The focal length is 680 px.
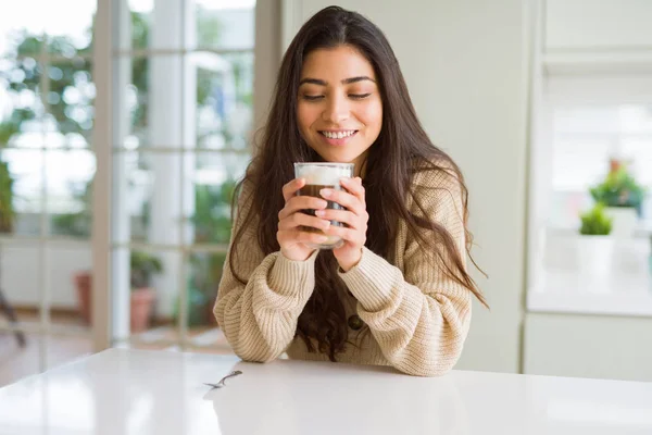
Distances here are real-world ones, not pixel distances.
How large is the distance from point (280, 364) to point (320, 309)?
272 mm

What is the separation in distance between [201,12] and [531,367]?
459 centimetres

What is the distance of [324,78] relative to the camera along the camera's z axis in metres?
1.50

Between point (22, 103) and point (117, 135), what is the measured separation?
3.65 meters

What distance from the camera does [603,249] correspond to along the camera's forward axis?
2443mm

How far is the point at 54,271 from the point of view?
673 cm

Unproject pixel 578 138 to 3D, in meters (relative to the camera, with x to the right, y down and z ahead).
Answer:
(1.06, -0.33, 2.83)

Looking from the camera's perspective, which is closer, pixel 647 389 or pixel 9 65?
pixel 647 389

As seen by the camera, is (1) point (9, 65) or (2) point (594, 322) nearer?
(2) point (594, 322)

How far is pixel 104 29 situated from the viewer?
2904 mm

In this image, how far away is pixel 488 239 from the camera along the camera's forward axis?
2.25 meters

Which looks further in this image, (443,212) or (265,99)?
(265,99)

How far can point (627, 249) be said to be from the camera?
2.58 metres

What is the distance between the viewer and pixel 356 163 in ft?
5.50

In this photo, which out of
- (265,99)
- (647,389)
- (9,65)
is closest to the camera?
(647,389)

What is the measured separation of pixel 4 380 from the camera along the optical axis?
4.30m

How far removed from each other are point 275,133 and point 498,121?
0.94 meters

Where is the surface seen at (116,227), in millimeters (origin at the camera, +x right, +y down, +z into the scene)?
(-931, 46, 3016)

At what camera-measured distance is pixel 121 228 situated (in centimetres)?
303

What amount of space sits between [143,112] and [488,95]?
4.49m

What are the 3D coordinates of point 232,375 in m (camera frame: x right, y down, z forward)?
(-0.17, 0.28, 1.21)

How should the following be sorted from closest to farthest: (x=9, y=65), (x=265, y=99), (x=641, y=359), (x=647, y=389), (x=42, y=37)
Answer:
(x=647, y=389) < (x=641, y=359) < (x=265, y=99) < (x=42, y=37) < (x=9, y=65)

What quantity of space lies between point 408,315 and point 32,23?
19.5ft
